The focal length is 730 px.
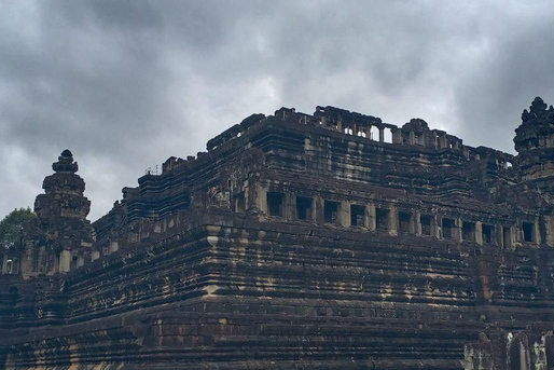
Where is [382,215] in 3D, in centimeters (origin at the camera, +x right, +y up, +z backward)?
(499, -143, -3429)

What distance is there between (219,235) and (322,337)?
16.6ft

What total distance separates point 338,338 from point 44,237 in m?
28.9

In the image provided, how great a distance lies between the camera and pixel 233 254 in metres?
25.4

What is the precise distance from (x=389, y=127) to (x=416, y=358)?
2170 cm

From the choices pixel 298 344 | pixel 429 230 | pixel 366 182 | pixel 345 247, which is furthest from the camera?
pixel 366 182

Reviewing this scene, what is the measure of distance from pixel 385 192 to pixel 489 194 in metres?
9.96

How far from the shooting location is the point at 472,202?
36.4m

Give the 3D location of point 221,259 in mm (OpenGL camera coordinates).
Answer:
(-1894, -2551, -25104)

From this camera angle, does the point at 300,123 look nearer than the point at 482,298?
No

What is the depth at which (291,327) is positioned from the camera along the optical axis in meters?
22.9

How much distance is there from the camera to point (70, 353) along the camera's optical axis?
26097 millimetres

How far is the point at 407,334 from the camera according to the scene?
25.3m

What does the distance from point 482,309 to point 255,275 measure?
33.6 ft

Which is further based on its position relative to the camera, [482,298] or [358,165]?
[358,165]

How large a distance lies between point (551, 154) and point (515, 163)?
8.35 feet

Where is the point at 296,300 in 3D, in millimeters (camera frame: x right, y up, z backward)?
(710, -4079, -25725)

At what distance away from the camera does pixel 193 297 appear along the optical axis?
25.1 metres

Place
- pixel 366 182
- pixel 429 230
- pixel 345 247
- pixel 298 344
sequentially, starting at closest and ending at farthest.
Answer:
pixel 298 344 < pixel 345 247 < pixel 429 230 < pixel 366 182

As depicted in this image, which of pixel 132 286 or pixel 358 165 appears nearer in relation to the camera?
pixel 132 286

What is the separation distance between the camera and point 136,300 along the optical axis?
29564 millimetres

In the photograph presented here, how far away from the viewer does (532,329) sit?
60.0 feet

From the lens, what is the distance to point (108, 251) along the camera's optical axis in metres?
41.2
